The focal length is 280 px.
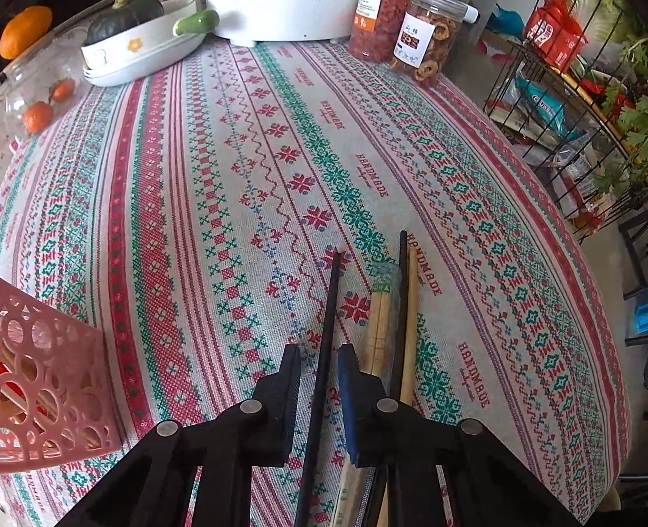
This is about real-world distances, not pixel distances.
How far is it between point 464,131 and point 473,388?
0.753 feet

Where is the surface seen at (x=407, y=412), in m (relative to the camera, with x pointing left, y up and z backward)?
(-0.026, -0.045, -0.072)

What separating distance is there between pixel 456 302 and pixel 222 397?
13.6 centimetres

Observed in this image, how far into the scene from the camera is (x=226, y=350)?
0.123 meters

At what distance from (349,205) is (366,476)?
15.1 cm

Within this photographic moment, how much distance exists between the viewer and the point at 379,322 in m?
0.133

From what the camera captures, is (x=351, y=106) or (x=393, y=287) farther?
(x=351, y=106)

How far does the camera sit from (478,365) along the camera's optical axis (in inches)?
5.18

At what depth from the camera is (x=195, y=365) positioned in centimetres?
11.8

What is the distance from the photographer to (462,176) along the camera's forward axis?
7.66 inches

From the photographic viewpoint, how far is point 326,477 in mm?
101

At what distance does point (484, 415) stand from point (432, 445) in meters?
0.092

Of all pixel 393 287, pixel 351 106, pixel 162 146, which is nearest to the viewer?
pixel 393 287

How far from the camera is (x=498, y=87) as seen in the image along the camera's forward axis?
0.376 m

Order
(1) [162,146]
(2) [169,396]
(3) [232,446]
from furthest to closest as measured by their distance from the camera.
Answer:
(1) [162,146] → (2) [169,396] → (3) [232,446]

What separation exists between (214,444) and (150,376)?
0.260 ft

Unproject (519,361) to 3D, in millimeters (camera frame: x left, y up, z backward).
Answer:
(-124, -59, -134)

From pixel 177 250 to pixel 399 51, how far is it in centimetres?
29.6

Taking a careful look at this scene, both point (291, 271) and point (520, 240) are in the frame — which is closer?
point (291, 271)

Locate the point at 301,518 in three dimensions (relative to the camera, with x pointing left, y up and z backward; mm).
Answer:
(10, -118, -87)

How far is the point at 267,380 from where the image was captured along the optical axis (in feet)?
0.296

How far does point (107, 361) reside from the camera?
0.109m

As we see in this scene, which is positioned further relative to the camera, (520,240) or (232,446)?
(520,240)
